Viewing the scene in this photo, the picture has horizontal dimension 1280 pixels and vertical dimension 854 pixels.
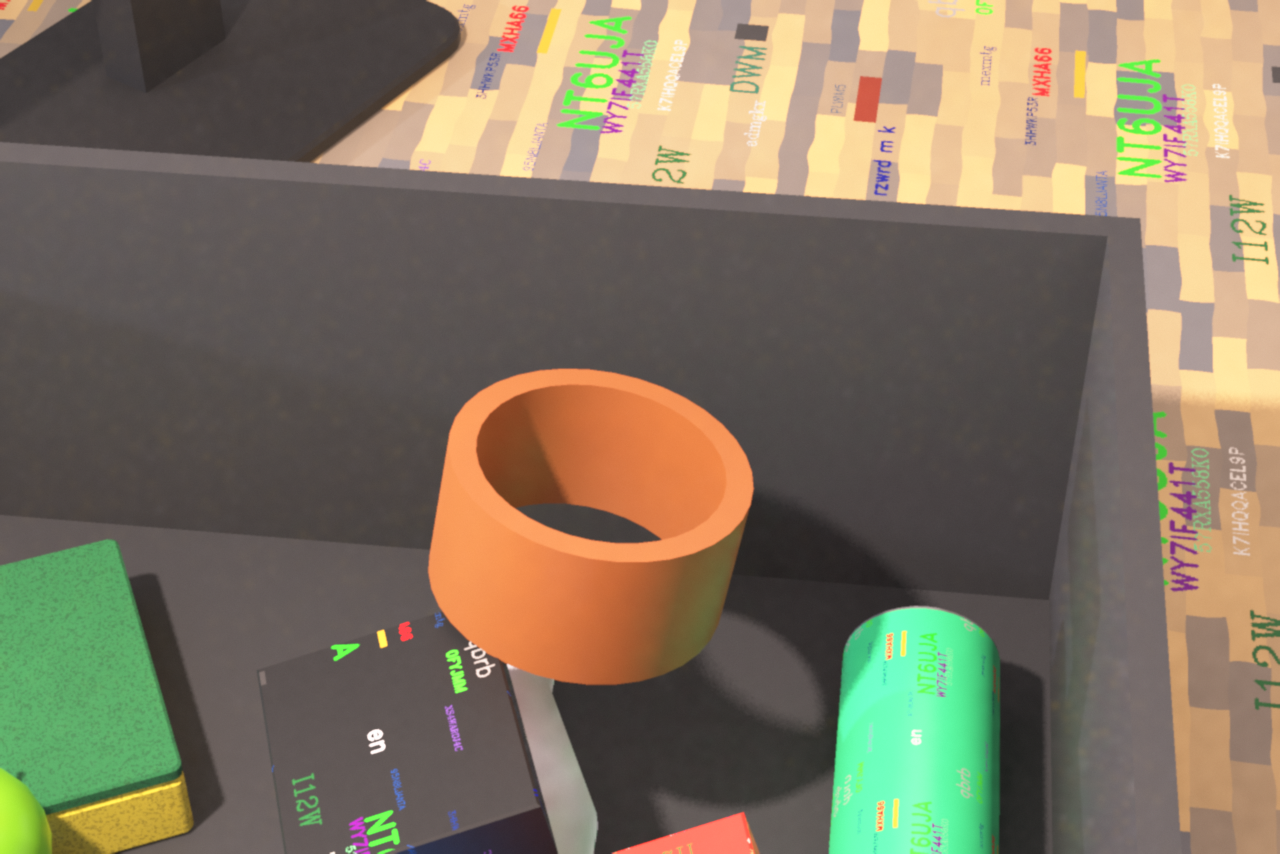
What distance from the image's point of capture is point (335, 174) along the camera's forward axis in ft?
2.546

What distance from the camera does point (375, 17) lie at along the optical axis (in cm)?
114.1

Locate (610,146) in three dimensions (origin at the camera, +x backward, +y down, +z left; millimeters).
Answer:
(-1079, -128, 13)

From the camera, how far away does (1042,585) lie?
857mm

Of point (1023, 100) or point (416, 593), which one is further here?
point (1023, 100)

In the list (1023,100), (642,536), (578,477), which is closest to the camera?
(578,477)

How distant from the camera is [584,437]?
74.9 cm

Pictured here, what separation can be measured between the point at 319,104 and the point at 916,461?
393mm

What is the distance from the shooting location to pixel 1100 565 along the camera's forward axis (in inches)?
27.52

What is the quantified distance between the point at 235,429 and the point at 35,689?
12.2 centimetres

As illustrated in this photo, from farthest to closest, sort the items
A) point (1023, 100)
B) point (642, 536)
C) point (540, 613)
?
1. point (1023, 100)
2. point (642, 536)
3. point (540, 613)

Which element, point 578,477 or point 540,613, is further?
point 578,477

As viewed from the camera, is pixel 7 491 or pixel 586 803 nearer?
pixel 586 803

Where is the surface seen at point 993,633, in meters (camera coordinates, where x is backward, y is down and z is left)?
(-0.850, 0.074, -0.127)

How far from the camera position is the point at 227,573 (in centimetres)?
87.4

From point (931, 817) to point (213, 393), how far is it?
0.982ft

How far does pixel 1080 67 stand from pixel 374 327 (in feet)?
1.494

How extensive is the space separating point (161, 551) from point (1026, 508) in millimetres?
319

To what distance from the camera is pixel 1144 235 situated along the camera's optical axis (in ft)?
3.372

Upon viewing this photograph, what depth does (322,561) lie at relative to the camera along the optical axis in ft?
2.881

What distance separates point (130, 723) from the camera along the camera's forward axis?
30.53 inches

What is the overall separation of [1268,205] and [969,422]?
0.992ft

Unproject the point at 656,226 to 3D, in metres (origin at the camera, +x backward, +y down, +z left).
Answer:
(-0.768, -0.065, -0.005)
